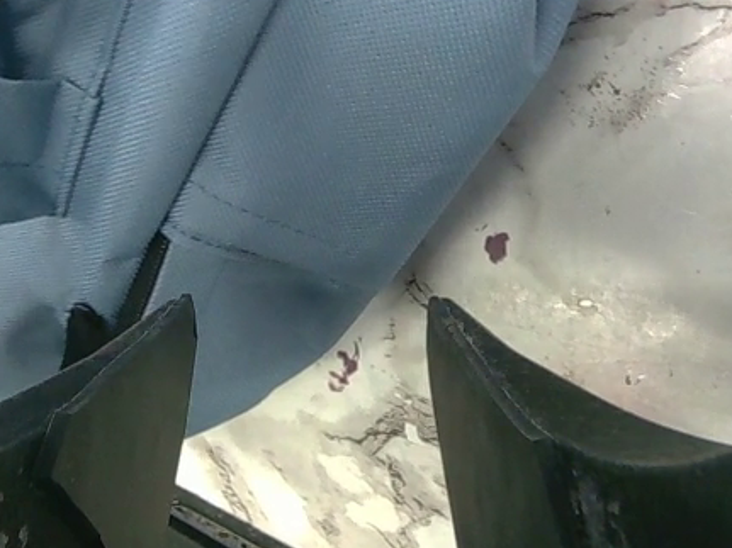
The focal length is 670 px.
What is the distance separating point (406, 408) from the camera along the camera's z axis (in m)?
0.231

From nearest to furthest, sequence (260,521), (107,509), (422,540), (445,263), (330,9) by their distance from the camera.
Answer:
(107,509), (330,9), (445,263), (422,540), (260,521)

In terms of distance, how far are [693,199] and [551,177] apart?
3.5cm

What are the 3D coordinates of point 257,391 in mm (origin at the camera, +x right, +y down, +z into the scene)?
(-33, 35, 201)

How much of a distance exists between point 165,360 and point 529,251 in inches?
4.22

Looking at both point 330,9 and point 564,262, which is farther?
point 564,262

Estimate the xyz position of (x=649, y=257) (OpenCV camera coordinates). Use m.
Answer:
(0.069, -0.004, 0.166)

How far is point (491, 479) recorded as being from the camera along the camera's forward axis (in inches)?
3.54

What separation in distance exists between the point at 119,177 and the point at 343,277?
0.195 feet

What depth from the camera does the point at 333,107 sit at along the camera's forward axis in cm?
13.8

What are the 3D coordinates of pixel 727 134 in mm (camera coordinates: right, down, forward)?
(80, -31, 148)

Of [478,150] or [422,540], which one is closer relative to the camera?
[478,150]

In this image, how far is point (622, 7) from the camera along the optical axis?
6.12 inches

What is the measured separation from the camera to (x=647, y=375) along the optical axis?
6.84 inches

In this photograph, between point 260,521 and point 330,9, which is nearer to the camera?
point 330,9

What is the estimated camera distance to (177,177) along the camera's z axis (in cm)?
14.6

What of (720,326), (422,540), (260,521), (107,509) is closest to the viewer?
(107,509)

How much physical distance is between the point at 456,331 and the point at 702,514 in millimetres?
76

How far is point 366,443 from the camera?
24.9 centimetres

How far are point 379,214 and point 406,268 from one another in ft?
0.211

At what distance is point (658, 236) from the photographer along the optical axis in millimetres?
164

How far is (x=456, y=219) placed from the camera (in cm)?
20.1

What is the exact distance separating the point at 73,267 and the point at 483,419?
0.120 m
